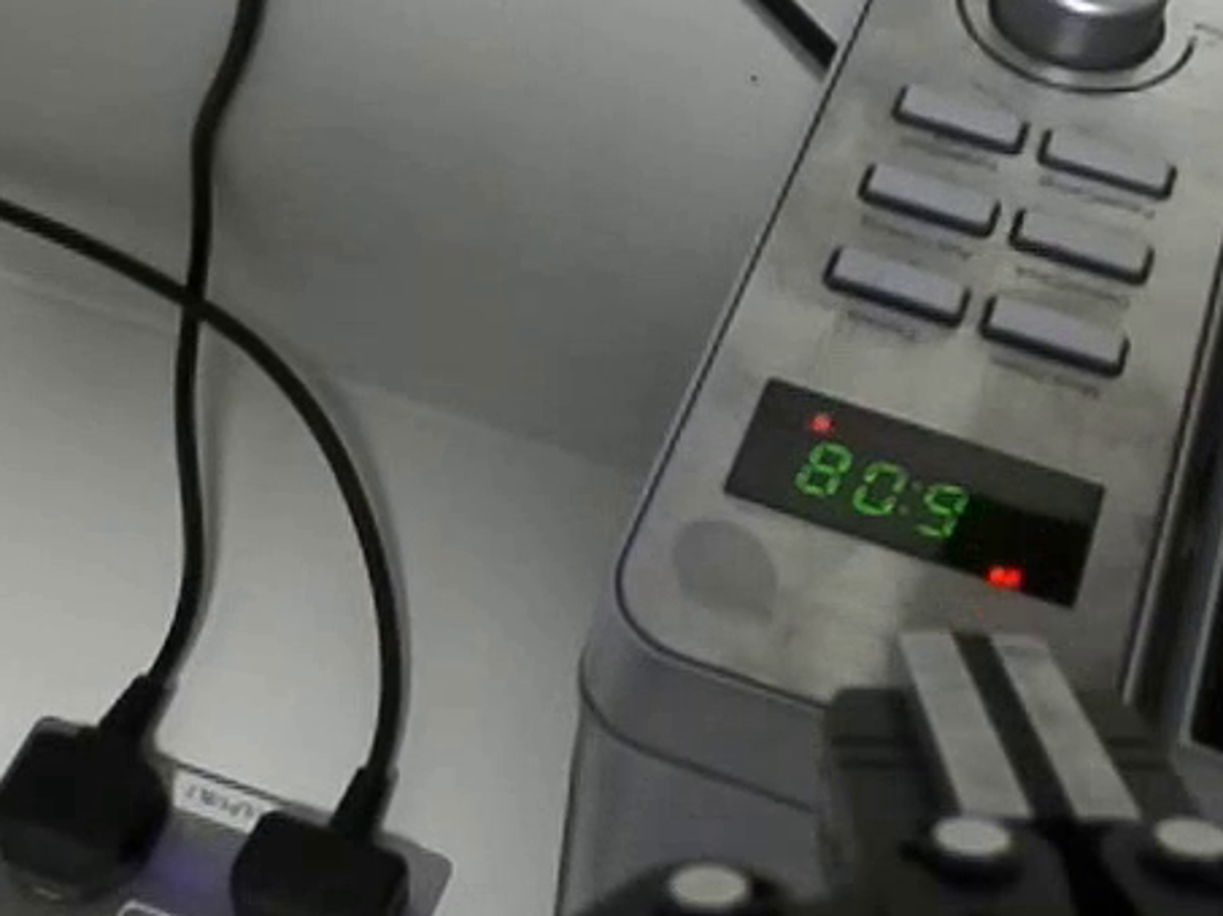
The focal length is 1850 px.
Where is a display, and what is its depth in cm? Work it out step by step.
Location: (846, 466)
Opposite edges: (746, 433), (1085, 550)
Apparent size = √((1085 - 746)² + (550 - 433)²) = 359 px
True size ≈ 5.5 cm
Depth = focal length × true size / apparent size = 1850 × 5.5 / 359 = 28.3 cm
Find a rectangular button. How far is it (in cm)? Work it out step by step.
Location: (1027, 325)
Opposite edges: (986, 312), (1125, 357)
Apparent size = √((1125 - 986)² + (357 - 312)²) = 146 px
True size ≈ 2.4 cm
Depth = focal length × true size / apparent size = 1850 × 2.4 / 146 = 30.4 cm
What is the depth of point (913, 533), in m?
0.285
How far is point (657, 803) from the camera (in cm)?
29.8
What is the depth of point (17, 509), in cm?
66.0
